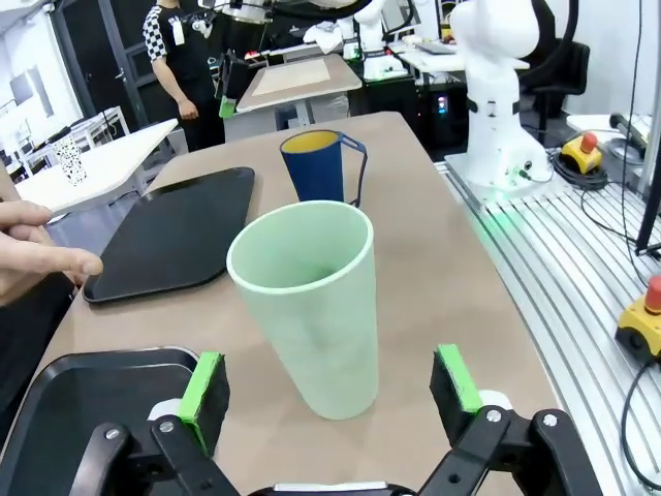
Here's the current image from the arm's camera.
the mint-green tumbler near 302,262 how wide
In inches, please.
2.9
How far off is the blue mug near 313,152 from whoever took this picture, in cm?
43.6
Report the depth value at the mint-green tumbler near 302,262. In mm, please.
265
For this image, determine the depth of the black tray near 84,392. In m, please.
0.341
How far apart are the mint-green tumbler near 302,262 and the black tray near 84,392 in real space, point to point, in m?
0.309
